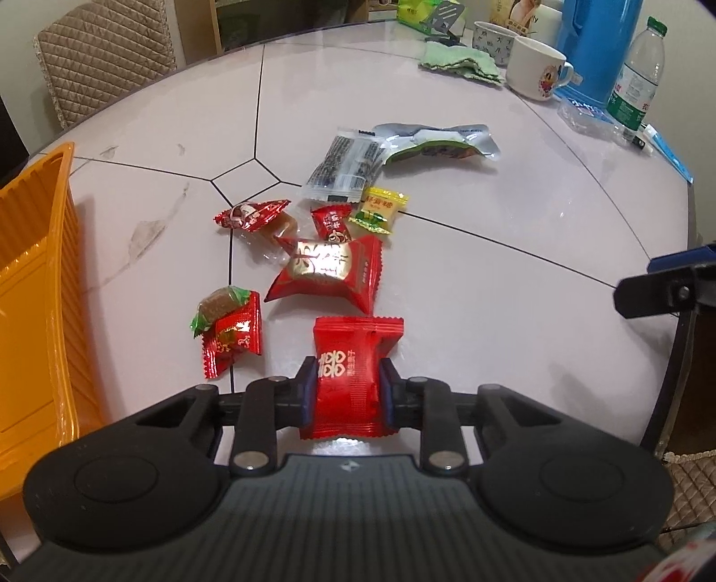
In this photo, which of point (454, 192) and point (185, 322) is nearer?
point (185, 322)

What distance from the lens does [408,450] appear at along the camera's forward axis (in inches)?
6.09

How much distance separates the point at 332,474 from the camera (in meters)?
0.057

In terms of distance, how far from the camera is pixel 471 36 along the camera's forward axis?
1.902ft

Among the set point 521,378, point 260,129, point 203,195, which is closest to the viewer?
point 521,378

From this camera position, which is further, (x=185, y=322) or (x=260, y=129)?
(x=260, y=129)

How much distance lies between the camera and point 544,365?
17.9 centimetres

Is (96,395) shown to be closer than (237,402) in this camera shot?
No

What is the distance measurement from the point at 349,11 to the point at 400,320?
1.323 m

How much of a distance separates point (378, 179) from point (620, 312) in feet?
0.664

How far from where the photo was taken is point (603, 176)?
300mm

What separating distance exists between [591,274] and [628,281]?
0.128 metres

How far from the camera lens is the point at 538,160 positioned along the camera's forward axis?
0.298 metres

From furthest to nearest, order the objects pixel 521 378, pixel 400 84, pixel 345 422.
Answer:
pixel 400 84 → pixel 521 378 → pixel 345 422

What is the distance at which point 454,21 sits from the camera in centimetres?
44.4

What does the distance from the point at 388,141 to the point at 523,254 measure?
0.464ft

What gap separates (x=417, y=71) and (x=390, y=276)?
0.366 meters

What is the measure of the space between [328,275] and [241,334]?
54 millimetres

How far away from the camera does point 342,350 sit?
0.147 metres

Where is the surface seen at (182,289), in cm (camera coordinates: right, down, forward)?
(-10.9, 0.4, 20.0)

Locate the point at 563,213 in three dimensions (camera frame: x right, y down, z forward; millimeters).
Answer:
(195, -63, 255)

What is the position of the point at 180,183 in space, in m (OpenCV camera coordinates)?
(-0.148, -0.087, 0.257)

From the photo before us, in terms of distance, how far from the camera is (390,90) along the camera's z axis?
0.359 m
